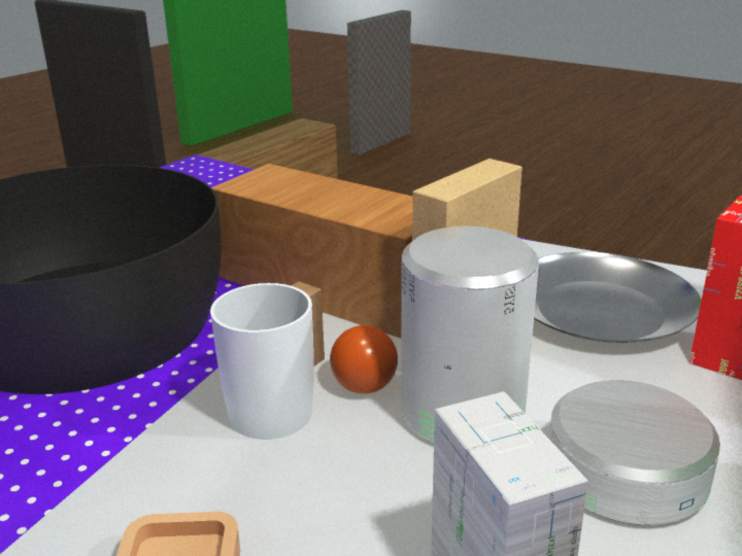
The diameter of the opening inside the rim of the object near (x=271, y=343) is 0.054 m.
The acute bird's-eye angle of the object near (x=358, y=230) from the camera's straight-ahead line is 55 deg.
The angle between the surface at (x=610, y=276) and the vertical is 62 deg.
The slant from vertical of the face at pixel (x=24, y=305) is 2 deg.
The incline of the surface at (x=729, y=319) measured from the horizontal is 90 deg.
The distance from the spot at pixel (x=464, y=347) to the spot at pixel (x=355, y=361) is 0.086 m.
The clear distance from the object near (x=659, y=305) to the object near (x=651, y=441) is 0.068 m.
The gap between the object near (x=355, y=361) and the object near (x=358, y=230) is 0.042 m.
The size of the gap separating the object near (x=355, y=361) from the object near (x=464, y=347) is 0.008 m.
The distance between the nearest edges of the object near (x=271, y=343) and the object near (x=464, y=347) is 0.051 m.
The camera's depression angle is 27 deg.
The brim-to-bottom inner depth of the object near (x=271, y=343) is 0.069 m.
